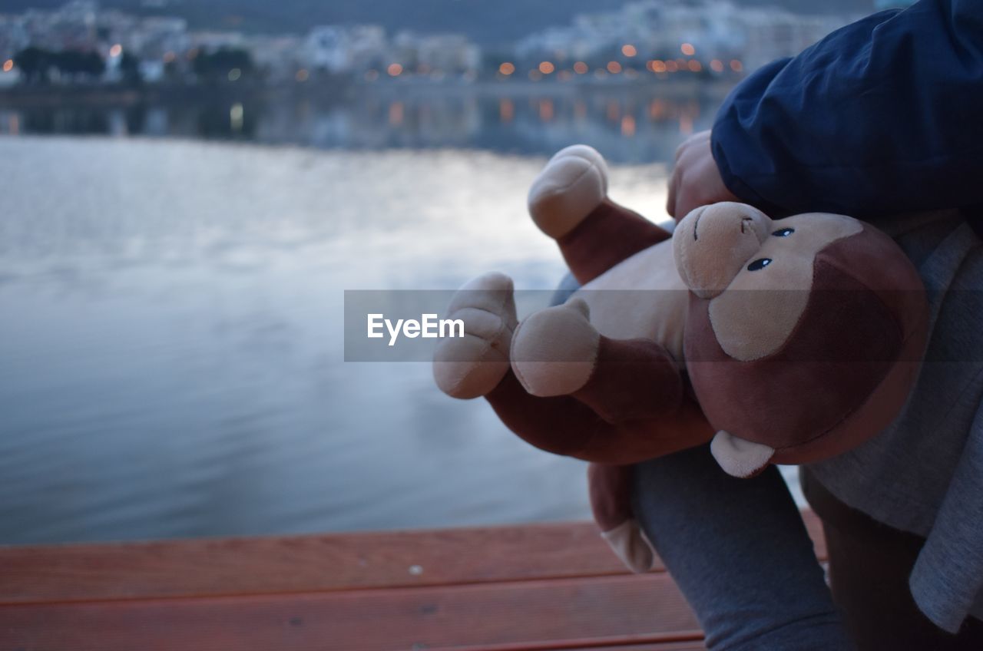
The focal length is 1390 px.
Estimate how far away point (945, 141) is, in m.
0.886
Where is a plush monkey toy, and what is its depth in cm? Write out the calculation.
Position in the image: (689, 338)
Endpoints: (438, 350), (925, 331)
Size in pixels = √((925 - 438)² + (350 - 331)²) = 487 px
True size ≈ 33.0 cm
Depth = focal length × true size / size in pixels = 1390 × 33.0 / 487 = 94.2 cm
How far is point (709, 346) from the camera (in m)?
0.944
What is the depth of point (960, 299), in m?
0.949
